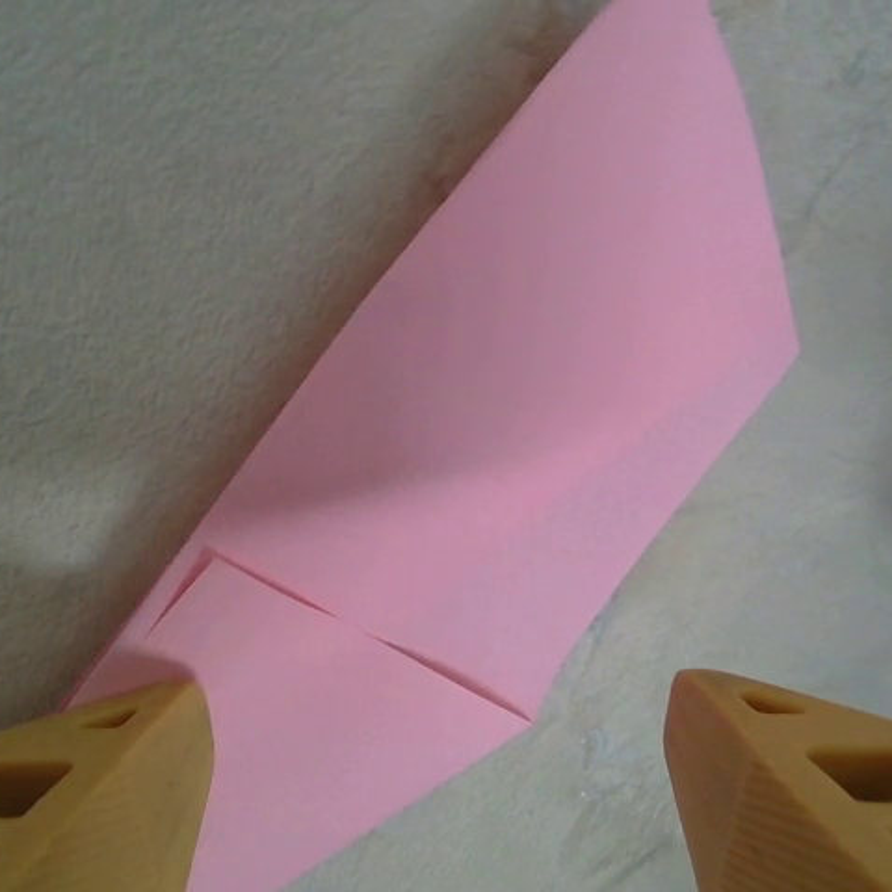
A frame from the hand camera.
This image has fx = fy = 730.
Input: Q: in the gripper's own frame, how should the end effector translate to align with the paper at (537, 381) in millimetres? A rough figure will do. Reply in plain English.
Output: To point right at the paper at (537, 381), I need to shift 18 millimetres right and 28 millimetres up.
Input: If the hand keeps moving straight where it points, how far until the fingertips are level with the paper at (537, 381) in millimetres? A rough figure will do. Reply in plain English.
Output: Measured along the approach axis, the fingertips are short of the paper at (537, 381) by 44 millimetres.
